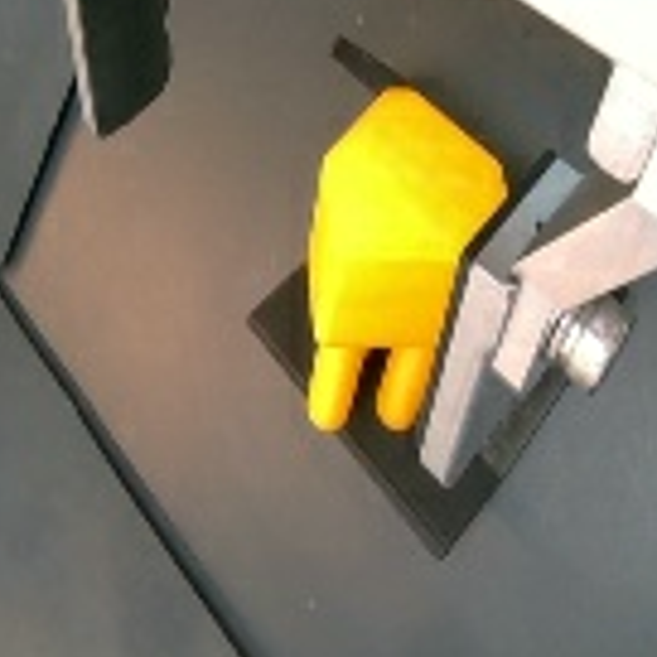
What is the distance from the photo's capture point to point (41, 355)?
463 millimetres

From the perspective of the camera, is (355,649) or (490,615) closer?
(490,615)

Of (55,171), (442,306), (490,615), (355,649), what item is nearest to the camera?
(442,306)

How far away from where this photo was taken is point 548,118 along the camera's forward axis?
0.331 m

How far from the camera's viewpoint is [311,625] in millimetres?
385

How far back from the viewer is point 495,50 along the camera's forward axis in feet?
1.113

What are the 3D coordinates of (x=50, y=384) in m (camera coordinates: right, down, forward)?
(-0.170, 0.025, 0.446)

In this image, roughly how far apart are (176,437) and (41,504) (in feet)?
0.278

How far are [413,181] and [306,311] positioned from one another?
10.7cm

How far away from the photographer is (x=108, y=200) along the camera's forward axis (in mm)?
432

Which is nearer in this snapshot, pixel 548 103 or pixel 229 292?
pixel 548 103

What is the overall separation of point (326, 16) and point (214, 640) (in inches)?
9.67

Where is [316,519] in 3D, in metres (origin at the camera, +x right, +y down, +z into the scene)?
(-0.007, 0.073, 0.382)

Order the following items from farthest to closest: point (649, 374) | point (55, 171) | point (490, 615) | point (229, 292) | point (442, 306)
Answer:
point (55, 171) > point (229, 292) > point (490, 615) > point (649, 374) > point (442, 306)

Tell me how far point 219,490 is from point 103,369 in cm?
9.4

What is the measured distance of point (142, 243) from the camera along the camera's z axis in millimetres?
423

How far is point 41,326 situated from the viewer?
45.9 cm

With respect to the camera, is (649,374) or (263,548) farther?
(263,548)

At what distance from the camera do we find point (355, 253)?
0.812 ft

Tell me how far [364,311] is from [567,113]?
0.123m

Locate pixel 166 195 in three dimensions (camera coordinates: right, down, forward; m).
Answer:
(-0.090, -0.055, 0.415)

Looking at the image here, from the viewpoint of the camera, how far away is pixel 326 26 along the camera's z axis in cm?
37.1

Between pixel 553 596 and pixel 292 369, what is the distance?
5.33 inches
